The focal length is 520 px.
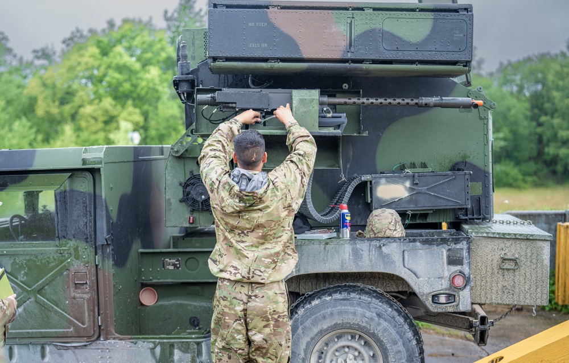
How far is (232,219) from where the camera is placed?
333 centimetres

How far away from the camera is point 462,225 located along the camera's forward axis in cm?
456

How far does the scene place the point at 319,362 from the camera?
403 cm

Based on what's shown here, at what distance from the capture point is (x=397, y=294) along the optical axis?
4461 mm

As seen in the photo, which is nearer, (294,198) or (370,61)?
(294,198)

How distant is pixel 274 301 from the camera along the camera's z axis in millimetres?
3375

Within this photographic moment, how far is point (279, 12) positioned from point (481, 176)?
7.70 feet

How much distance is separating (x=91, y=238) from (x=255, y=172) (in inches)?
67.2

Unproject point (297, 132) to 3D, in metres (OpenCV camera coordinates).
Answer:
(0.09, -0.34, 3.64)

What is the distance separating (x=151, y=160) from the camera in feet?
17.7

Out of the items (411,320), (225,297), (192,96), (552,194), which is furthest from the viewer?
(552,194)

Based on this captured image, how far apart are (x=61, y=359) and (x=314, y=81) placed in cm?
317

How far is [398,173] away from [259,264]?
5.92 feet

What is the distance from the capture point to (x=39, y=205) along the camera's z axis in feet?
14.0

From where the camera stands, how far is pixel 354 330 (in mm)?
3984

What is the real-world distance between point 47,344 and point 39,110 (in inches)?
1169

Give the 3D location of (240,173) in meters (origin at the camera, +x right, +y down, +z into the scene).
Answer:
(-0.28, -0.05, 3.33)

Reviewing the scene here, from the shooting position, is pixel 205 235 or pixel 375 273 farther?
pixel 205 235

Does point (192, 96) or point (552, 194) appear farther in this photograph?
point (552, 194)

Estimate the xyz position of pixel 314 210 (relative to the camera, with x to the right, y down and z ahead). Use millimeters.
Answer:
(262, 252, 4516)

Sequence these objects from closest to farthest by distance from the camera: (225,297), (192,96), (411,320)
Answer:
1. (225,297)
2. (411,320)
3. (192,96)

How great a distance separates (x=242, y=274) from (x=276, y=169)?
0.70m

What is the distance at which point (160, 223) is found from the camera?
5.59m
